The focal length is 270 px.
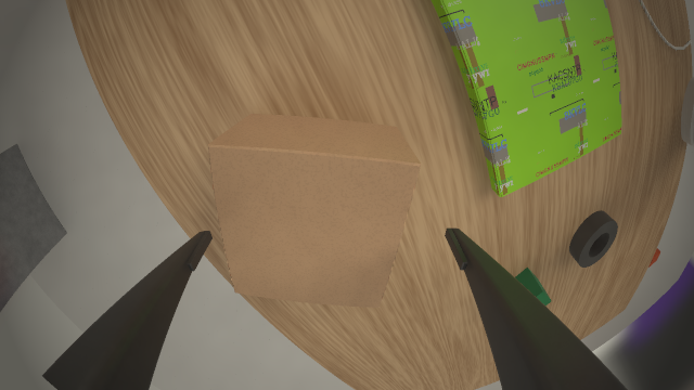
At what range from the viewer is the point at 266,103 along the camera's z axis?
5.58 inches

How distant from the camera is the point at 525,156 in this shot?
14.3 cm

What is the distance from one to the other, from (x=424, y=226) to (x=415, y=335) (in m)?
0.15

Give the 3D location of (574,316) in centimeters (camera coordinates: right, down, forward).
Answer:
(36.5, 19.6, 28.4)

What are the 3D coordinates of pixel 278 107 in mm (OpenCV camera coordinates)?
(-39, -50, 143)

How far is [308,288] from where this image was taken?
134 mm

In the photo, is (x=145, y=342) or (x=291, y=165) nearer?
(x=145, y=342)

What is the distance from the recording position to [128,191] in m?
0.92

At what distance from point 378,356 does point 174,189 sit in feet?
0.95

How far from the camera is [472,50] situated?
11.4cm

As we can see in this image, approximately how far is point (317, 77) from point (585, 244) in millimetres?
270

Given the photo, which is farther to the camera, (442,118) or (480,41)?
(442,118)

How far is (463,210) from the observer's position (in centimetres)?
17.8

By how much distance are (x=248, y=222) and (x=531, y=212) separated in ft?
0.68

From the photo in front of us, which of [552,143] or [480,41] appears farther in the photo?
[552,143]

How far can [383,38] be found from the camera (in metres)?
0.12

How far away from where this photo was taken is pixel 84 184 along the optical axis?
89.9 centimetres

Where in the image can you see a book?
(536,81)
